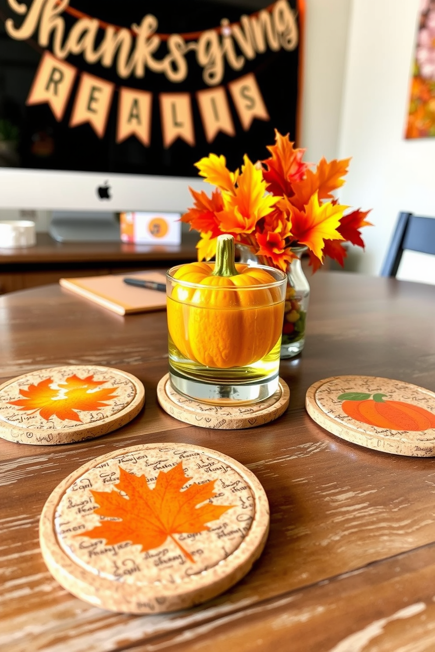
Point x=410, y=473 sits 43.7 cm from the camera.
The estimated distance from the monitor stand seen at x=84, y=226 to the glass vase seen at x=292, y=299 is 106.8 cm.
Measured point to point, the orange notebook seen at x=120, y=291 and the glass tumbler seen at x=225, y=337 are 35.6 cm apart.
